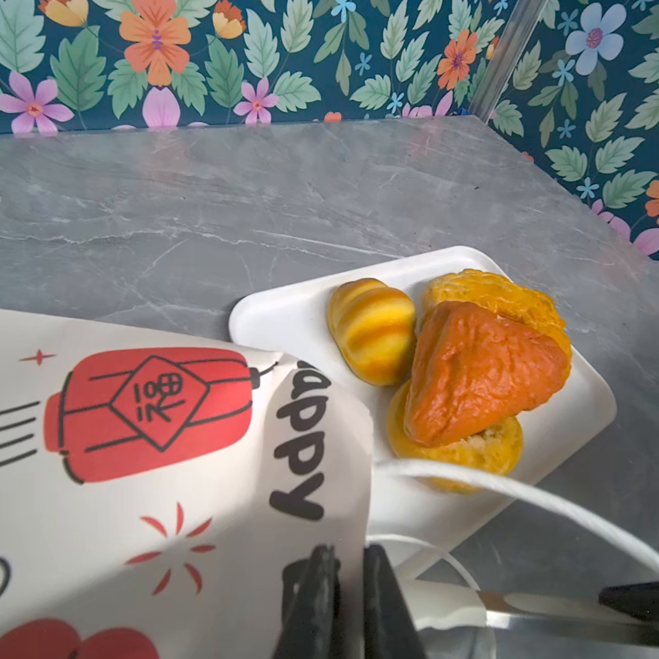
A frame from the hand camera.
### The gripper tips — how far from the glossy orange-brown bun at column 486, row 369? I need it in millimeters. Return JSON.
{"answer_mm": 190}

